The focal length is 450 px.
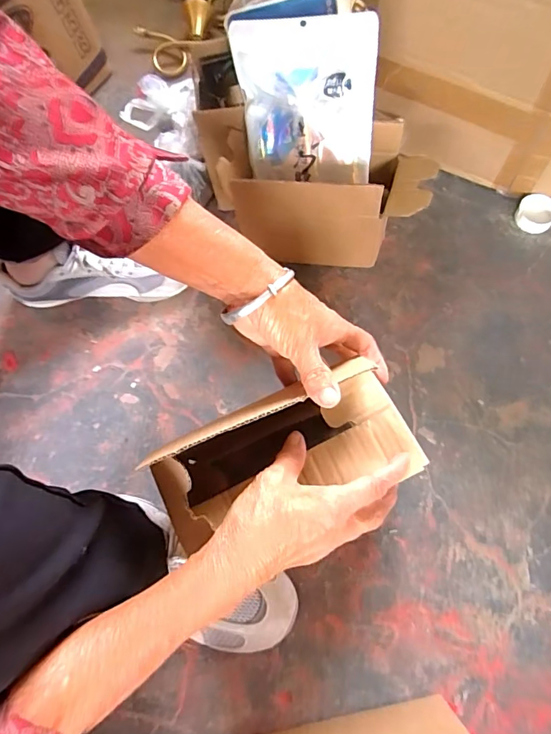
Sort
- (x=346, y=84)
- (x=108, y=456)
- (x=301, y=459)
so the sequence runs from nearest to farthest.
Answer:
(x=301, y=459) → (x=346, y=84) → (x=108, y=456)

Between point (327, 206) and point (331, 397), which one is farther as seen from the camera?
point (327, 206)

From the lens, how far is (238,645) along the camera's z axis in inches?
17.91

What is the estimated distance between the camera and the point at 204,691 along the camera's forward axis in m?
0.472

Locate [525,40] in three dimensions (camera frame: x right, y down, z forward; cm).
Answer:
(26.5, -34.5, 45.0)

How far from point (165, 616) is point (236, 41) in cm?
50.5

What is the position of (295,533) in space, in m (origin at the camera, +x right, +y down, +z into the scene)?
(0.014, 0.110, 0.303)

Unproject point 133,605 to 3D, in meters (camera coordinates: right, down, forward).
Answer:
(-0.086, 0.144, 0.282)

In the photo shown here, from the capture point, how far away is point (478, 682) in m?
0.451

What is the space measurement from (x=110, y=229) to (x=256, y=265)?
3.66 inches

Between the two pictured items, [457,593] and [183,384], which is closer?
[457,593]

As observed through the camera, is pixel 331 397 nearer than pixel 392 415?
Yes

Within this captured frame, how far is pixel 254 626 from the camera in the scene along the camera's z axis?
44.8 centimetres

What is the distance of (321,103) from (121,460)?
0.467 meters

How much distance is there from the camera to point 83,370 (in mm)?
603

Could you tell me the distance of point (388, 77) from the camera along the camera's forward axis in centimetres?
57.9

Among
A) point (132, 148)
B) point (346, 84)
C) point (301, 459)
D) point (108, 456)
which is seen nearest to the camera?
point (132, 148)

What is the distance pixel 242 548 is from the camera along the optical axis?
0.294 metres

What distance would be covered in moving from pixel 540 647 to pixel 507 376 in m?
0.291

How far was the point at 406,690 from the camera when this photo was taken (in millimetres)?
452

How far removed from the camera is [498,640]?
0.457 meters

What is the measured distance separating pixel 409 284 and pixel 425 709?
1.545 feet

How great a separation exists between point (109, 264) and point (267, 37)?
0.313m
